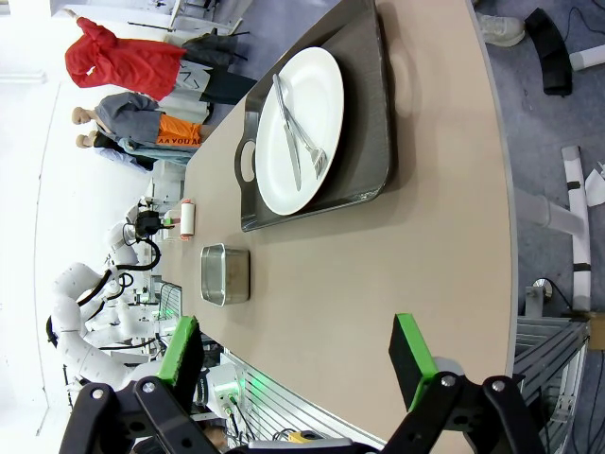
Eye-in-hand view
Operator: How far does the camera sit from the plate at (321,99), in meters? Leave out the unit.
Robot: 0.449
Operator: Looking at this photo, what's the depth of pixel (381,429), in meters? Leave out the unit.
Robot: 0.337
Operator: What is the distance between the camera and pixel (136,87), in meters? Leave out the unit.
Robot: 2.084
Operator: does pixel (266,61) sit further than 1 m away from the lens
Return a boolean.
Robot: true
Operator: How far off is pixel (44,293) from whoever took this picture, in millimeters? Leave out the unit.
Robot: 3837
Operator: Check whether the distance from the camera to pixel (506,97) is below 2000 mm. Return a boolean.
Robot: true
